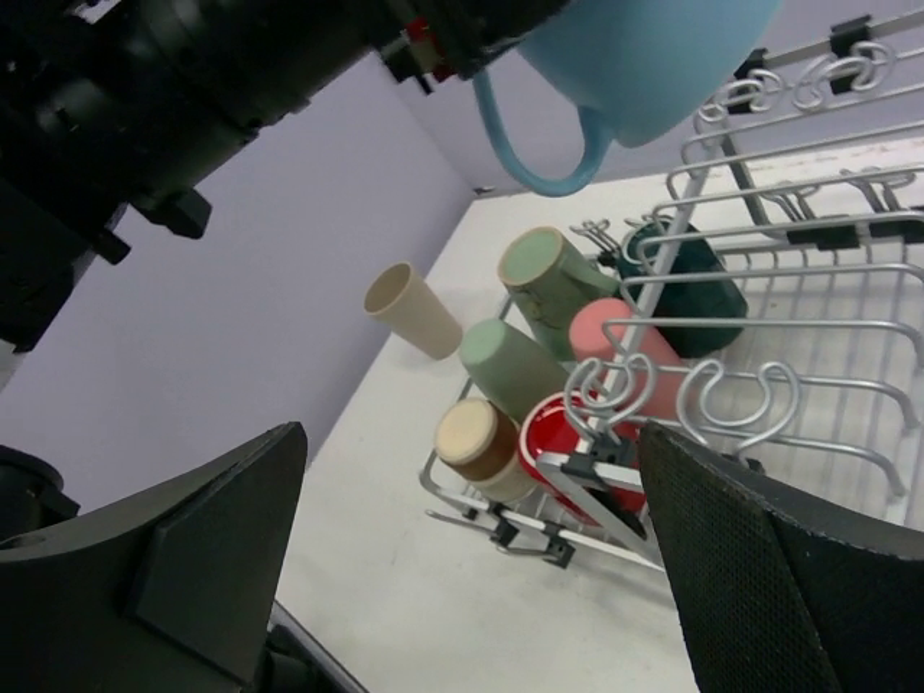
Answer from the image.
**Question:** When the sage green cup at (546, 275) is moved over to the light blue cup at (637, 64), does it end up farther from the camera or closer to it?
**Answer:** closer

**Question:** Looking at the picture, is the sage green cup at (546, 275) to the right or to the left of the fingertips?
**Answer:** right

**Question:** Along the horizontal axis, is the end effector right of the light blue cup at (637, 64)?
**Answer:** no

